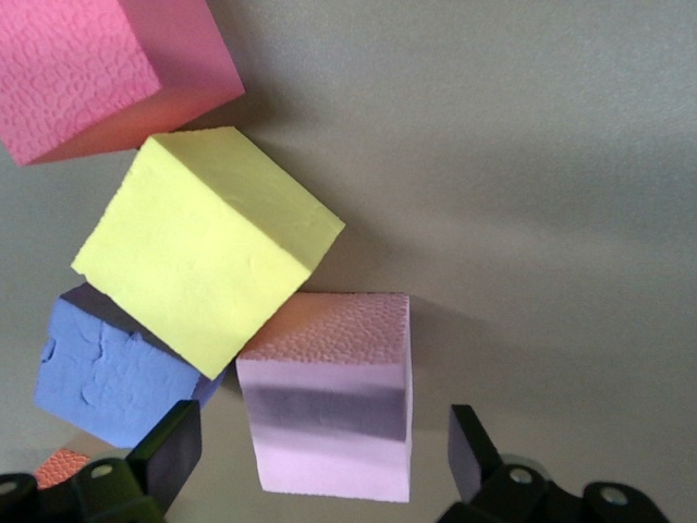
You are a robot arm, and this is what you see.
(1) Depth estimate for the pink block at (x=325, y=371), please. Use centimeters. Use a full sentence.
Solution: Measured from the camera, the pink block at (x=325, y=371) is 14.4 centimeters away.
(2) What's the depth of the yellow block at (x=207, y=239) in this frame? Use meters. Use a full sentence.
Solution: The z-distance from the camera to the yellow block at (x=207, y=239) is 0.133 meters.
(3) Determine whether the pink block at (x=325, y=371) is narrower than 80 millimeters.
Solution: Yes.
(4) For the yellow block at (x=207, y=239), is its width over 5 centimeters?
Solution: Yes.
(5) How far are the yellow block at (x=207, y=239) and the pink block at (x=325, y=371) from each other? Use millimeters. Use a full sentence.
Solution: A straight line from the yellow block at (x=207, y=239) to the pink block at (x=325, y=371) would be 58 millimeters long.
